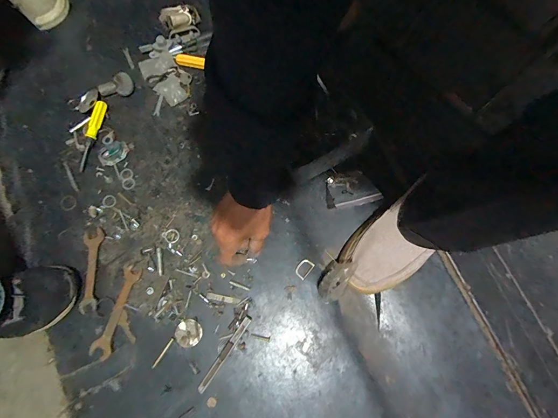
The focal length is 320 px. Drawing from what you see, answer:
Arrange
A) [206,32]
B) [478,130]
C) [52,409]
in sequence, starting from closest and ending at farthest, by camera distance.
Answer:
1. [52,409]
2. [478,130]
3. [206,32]

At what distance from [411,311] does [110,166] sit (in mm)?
542

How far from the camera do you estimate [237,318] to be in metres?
0.474

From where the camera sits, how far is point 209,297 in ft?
1.579

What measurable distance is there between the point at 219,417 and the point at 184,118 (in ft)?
1.565

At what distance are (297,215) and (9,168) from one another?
0.497 meters

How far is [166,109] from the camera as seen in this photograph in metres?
0.570

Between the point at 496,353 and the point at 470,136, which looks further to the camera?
the point at 470,136

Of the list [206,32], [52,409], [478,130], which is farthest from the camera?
[206,32]

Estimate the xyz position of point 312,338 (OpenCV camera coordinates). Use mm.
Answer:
(50, 190, 465)

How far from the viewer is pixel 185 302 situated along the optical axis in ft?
1.575

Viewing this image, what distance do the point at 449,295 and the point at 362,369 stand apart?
0.558ft

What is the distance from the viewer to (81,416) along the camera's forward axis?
0.439 m

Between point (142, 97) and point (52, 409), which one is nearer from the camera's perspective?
point (52, 409)

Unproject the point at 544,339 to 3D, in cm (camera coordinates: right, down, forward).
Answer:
(38.3, 18.8, 45.6)

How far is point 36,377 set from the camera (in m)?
0.453

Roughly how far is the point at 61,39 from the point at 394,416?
854 millimetres

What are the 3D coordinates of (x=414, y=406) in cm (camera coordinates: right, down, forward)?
(19.1, 27.8, 44.5)

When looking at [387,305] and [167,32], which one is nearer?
[387,305]

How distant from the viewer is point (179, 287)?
0.486m

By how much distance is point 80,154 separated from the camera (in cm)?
54.4

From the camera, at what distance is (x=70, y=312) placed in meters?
0.470

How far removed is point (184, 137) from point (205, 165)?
2.51 inches
